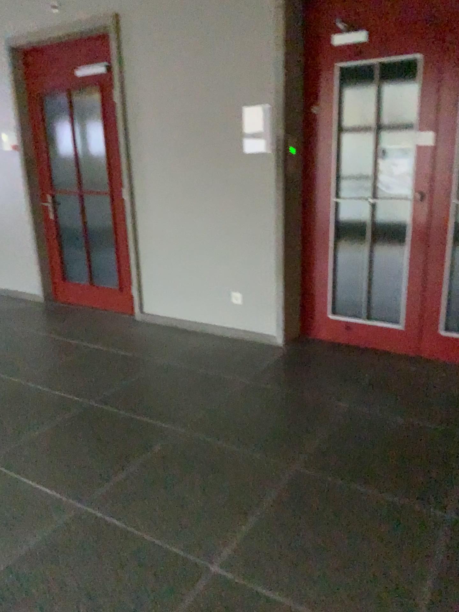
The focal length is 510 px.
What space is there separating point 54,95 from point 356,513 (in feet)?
13.9

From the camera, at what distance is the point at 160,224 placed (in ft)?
13.8

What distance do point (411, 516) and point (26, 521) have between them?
155cm

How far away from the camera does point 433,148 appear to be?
10.4ft

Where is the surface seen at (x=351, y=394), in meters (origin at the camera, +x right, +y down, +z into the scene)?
(0.74, 0.57, 3.06)

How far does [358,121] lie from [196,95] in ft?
3.91

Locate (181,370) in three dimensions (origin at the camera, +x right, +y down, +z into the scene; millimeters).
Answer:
(-320, 488, 3477)

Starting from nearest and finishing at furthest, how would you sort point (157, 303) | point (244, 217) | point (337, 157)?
point (337, 157), point (244, 217), point (157, 303)

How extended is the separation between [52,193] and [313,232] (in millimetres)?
2697

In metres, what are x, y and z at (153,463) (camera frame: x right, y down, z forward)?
(-0.36, 0.79, 2.43)

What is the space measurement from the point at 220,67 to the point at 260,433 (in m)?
2.51

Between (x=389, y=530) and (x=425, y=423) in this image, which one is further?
(x=425, y=423)

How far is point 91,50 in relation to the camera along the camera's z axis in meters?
4.19

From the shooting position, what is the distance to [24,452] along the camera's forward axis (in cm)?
256

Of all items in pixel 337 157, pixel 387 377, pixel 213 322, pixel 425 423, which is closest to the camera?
pixel 425 423

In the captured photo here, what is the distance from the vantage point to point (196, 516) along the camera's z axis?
2059 millimetres

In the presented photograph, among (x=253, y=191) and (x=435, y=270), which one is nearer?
(x=435, y=270)

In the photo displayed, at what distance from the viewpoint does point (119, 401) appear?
10.0 ft

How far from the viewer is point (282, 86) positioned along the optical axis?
3348mm

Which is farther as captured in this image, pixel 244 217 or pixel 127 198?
pixel 127 198

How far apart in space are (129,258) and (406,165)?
7.85ft

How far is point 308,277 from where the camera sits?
3842mm

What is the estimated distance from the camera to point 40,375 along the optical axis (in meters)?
3.45
